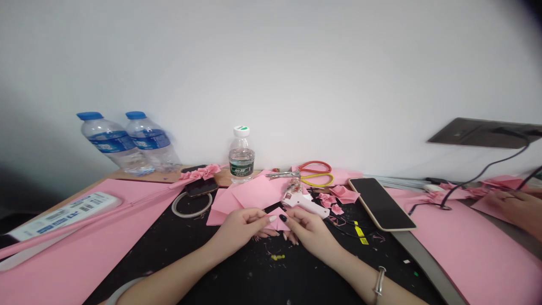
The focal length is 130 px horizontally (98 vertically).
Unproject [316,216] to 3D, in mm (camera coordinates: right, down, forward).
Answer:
(81, 154, 242)

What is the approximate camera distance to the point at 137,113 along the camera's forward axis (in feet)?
0.959

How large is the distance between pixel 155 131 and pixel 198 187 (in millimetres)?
224

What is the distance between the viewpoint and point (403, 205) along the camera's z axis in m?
0.354

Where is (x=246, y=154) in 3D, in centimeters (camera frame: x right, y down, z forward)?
(-5.8, 0.6, 32.1)

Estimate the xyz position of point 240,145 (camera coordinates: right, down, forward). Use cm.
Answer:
(-6.8, -2.1, 29.6)

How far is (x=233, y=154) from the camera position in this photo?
31.8cm

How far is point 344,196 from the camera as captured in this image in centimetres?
35.9

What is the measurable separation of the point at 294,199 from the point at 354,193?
0.166 metres

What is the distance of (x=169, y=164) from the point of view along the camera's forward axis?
0.442 meters

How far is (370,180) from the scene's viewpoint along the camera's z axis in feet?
1.285

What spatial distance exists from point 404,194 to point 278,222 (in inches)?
15.53

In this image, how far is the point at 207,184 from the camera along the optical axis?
381 mm

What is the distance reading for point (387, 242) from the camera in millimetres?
283

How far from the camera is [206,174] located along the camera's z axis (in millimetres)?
367

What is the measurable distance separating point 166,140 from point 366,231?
56.3 cm
